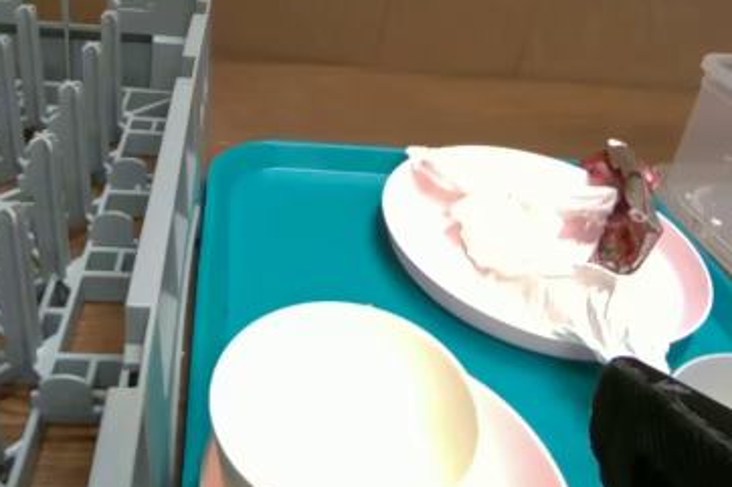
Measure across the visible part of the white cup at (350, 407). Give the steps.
Actual span ≈ 7.5 cm
Edges: (211, 407), (476, 407)
Apparent span = 476 − 211 = 265 px
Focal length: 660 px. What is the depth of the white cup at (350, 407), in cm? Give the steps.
Depth = focal length × actual span / apparent span = 660 × 7.5 / 265 = 18.7 cm
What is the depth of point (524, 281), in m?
0.340
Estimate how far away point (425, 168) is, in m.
0.423
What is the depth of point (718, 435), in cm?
7.1
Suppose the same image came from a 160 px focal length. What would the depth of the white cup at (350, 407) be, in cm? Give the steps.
Depth = focal length × actual span / apparent span = 160 × 7.5 / 265 = 4.5 cm
